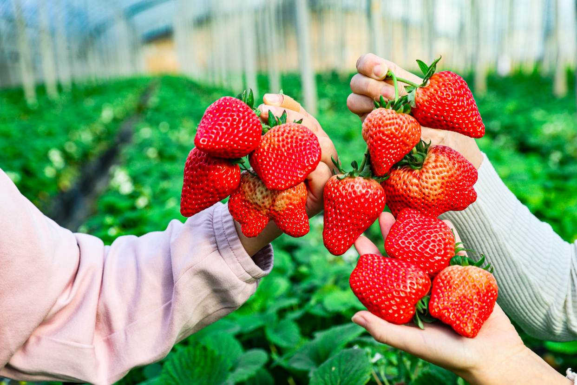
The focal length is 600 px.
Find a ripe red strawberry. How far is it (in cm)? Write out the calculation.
Position in the image: (431, 181)
Opposite edges: (383, 187), (476, 175)
Span in pixels = √((476 − 383)² + (187 − 175)²) = 94 px
Physical span ≈ 6.9 cm
Depth = focal length × physical span ÷ span in pixels = 600 × 6.9 ÷ 94 = 44.0 cm
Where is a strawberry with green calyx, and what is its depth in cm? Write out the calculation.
Position in the image: (350, 206)
Opposite edges: (333, 253), (367, 155)
Span in pixels = √((367 − 333)² + (253 − 155)²) = 104 px
Physical span ≈ 7.7 cm
Depth = focal length × physical span ÷ span in pixels = 600 × 7.7 ÷ 104 = 44.4 cm
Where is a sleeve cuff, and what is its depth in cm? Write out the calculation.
Position in the image: (238, 250)
Opposite edges: (213, 212), (261, 277)
Span in pixels = √((261 − 213)² + (277 − 212)²) = 81 px
Physical span ≈ 6.8 cm
Depth = focal length × physical span ÷ span in pixels = 600 × 6.8 ÷ 81 = 50.4 cm
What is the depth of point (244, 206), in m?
0.451
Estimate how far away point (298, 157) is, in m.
0.427
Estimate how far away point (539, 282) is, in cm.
57.0
